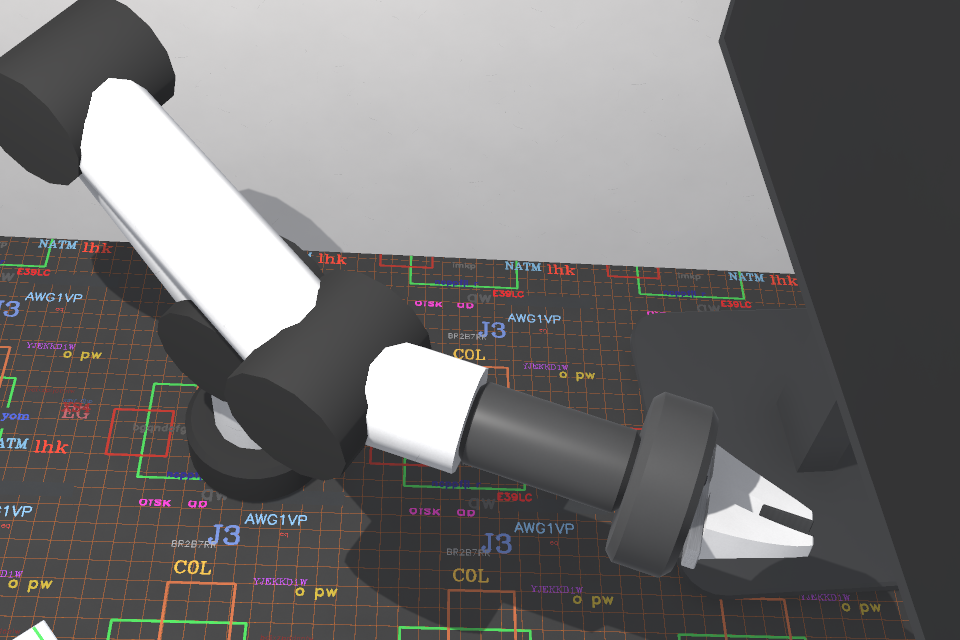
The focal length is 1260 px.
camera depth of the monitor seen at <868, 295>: 69 centimeters
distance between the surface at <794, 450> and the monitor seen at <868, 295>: 17 centimeters
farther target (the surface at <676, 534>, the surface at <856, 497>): the surface at <856, 497>
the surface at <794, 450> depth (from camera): 83 centimeters
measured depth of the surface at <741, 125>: 103 centimeters
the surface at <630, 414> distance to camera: 85 centimeters
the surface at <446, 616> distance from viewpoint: 75 centimeters
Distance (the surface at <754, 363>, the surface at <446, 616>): 29 centimeters
